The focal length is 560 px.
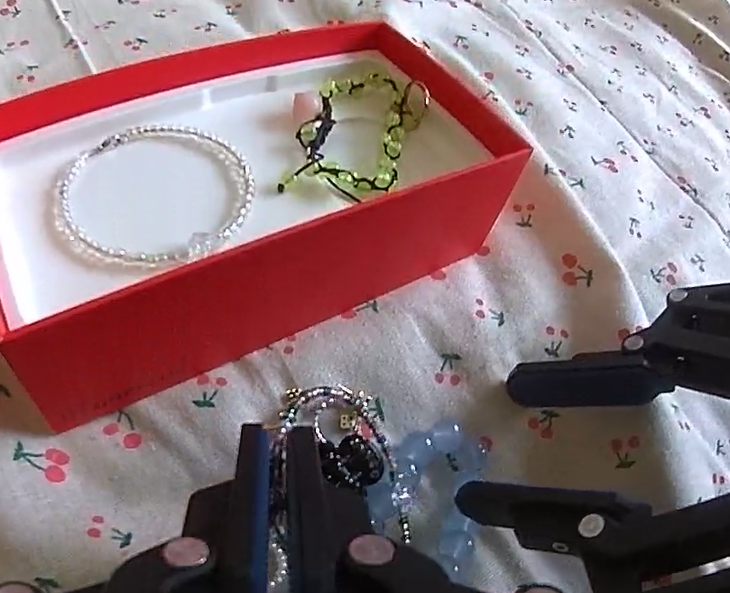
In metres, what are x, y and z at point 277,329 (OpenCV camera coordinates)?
(-0.028, 0.011, 0.175)

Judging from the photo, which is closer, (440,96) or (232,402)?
(232,402)

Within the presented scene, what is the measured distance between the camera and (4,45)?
232mm

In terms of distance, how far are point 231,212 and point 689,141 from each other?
1.050 ft

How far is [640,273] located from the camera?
243 mm

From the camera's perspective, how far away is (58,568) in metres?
0.121

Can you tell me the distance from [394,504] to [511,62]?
268mm

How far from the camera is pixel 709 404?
8.31 inches

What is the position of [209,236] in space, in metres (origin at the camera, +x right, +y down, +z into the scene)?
(-0.045, -0.018, 0.157)

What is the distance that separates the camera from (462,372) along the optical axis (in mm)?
195

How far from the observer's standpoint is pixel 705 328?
166 millimetres

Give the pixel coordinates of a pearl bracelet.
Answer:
[153,206]

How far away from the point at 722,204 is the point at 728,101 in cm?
14.7

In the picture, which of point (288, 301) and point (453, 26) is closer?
point (288, 301)

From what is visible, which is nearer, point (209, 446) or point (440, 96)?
point (209, 446)

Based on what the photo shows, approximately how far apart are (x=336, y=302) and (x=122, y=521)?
3.85 inches

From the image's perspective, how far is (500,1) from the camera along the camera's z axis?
352 mm

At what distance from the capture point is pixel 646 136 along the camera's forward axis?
0.314 metres

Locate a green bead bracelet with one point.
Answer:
(361, 142)
